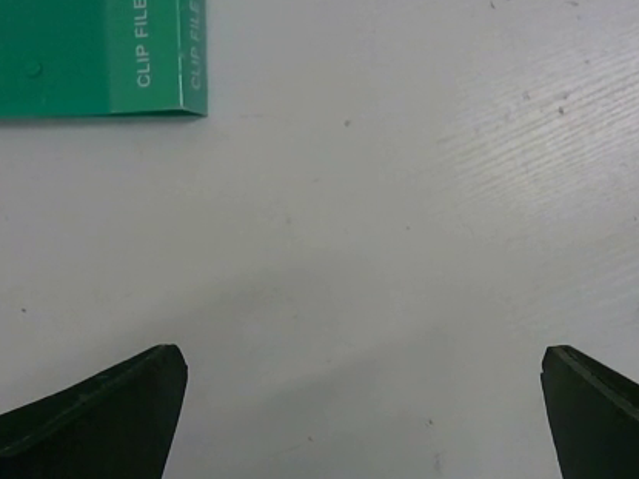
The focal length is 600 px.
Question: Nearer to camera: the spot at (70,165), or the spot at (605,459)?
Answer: The spot at (605,459) is closest.

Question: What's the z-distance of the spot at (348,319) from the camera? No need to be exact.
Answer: Its depth is about 12 inches.

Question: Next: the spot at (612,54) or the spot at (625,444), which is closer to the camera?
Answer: The spot at (625,444), I think.

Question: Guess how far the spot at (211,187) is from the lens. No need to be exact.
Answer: The camera is 12 inches from the spot at (211,187).

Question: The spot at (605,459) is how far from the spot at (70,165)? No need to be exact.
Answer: 11 inches or so.

